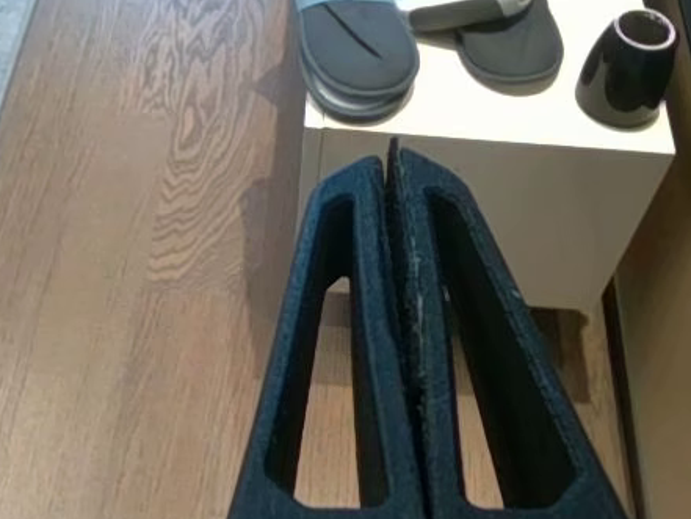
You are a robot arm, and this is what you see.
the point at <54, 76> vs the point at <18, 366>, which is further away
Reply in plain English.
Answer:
The point at <54, 76>, it's more distant.
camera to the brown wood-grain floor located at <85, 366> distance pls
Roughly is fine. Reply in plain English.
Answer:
4 feet or so.
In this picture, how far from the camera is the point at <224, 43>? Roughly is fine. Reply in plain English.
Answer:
Around 5 feet.
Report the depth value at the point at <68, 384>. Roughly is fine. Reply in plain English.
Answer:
It's 4 feet away.
